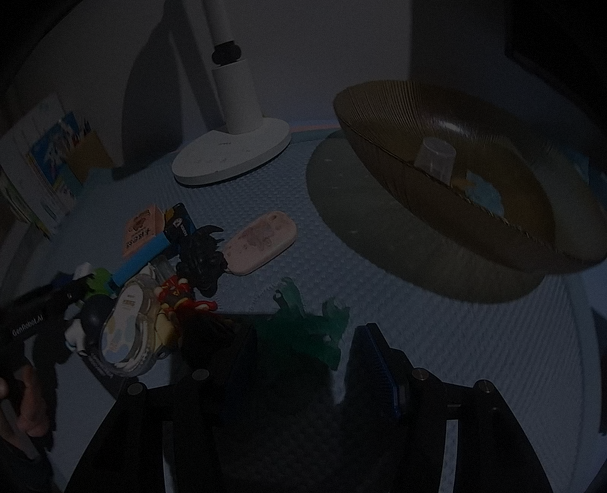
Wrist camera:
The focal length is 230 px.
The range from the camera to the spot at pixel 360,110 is 18.5 cm.
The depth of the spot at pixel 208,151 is 24.3 cm.
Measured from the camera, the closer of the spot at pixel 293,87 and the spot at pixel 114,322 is the spot at pixel 114,322.
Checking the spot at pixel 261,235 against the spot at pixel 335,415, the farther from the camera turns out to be the spot at pixel 261,235.
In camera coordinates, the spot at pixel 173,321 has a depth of 11.8 cm.
